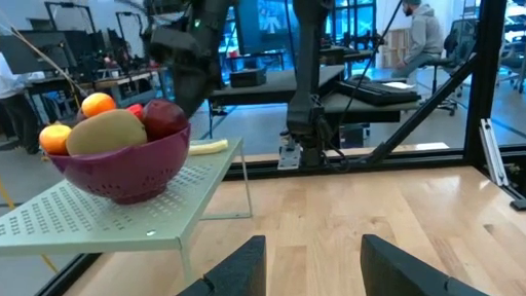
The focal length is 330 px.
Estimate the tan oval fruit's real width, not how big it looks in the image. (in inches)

1.4

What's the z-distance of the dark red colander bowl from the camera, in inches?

12.4

